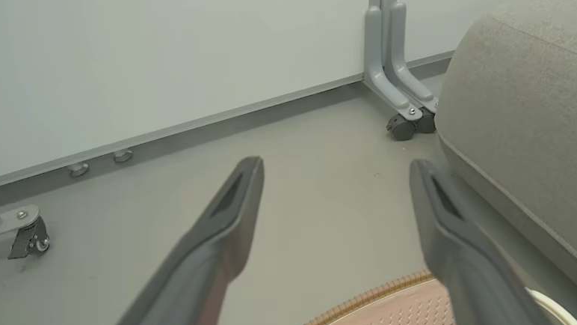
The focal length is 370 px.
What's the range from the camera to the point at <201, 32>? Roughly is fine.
about 69 cm
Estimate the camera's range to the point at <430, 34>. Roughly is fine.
about 88 cm
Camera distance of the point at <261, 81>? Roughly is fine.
about 79 cm
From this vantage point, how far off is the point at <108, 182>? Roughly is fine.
about 79 cm
